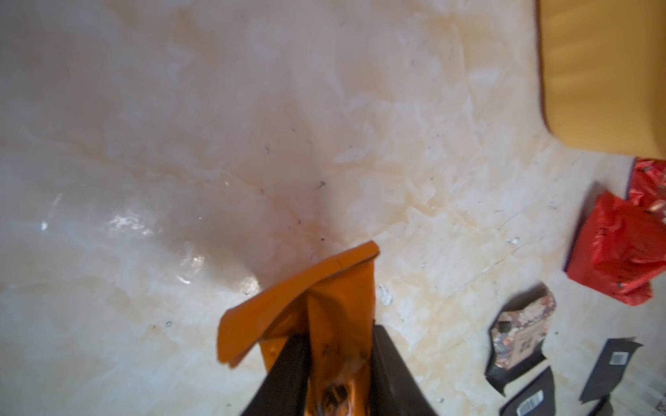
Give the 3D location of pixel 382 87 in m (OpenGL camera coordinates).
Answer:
(0.024, 0.058, -0.123)

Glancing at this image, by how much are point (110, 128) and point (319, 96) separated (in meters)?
0.086

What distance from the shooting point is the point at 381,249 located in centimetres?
14.6

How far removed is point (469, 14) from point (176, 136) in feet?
0.531

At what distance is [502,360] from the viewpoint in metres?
0.209

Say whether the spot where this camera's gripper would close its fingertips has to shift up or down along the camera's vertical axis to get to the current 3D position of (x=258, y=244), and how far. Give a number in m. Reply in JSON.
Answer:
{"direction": "up", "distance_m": 0.032}

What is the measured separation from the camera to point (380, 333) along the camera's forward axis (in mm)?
86

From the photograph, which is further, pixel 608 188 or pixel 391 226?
pixel 608 188

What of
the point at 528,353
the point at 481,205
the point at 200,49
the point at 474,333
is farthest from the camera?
the point at 528,353

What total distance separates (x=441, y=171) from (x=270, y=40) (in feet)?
0.379

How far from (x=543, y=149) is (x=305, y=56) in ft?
0.604

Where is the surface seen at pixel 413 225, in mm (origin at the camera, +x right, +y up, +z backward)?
(50, -12, -150)

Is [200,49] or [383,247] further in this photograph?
[383,247]

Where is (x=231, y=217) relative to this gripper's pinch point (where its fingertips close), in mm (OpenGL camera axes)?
(-51, 45, -17)

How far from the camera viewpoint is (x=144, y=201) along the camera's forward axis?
10.0 cm

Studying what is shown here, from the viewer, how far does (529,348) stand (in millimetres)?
220

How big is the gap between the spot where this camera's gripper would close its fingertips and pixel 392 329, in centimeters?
8.6

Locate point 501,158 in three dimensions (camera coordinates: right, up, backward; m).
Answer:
(0.115, 0.031, -0.162)

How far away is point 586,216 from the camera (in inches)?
8.43

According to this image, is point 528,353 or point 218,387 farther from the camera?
point 528,353

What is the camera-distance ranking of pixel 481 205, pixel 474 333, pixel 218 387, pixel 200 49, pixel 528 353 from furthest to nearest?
pixel 528 353 > pixel 474 333 > pixel 481 205 > pixel 218 387 > pixel 200 49

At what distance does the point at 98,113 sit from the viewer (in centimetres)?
8.9

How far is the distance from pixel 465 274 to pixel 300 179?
0.143 m

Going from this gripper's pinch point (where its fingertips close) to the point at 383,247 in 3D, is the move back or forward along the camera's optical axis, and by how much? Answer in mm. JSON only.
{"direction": "forward", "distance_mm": 51}

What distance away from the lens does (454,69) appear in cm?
13.4

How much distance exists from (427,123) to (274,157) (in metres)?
0.090

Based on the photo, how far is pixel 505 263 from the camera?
0.190m
